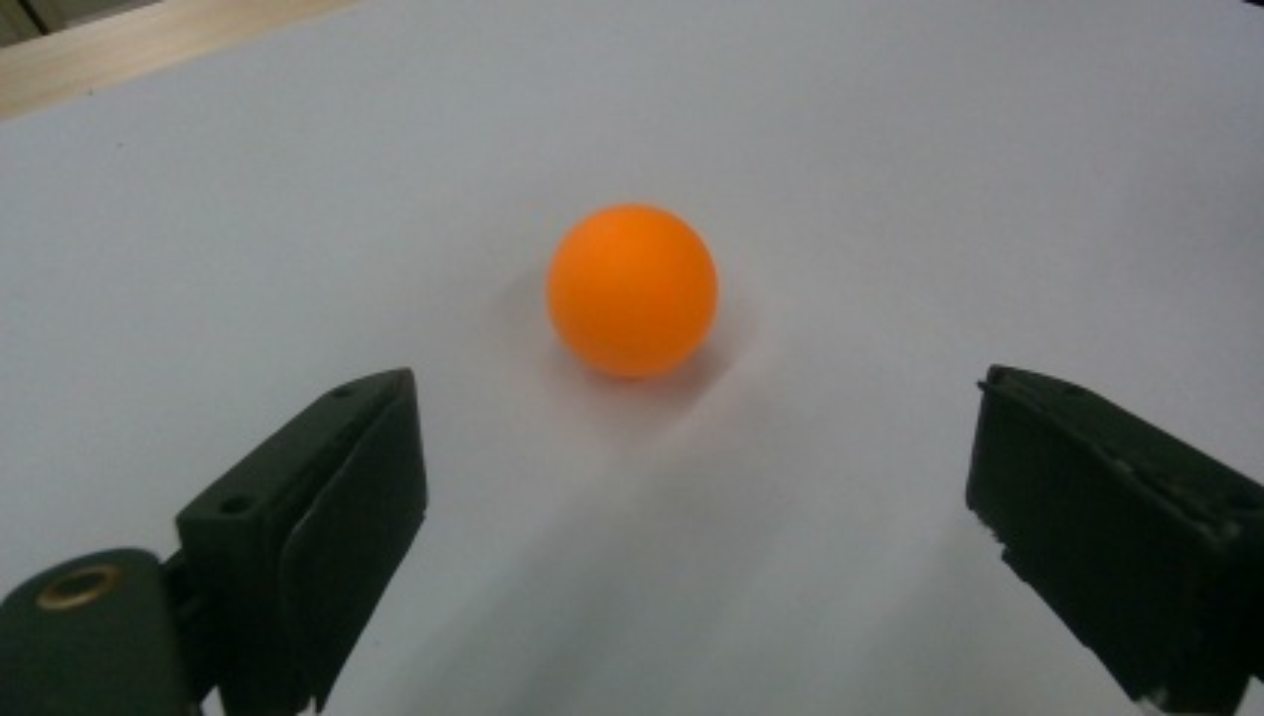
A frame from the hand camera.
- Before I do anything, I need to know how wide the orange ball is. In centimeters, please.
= 3.8
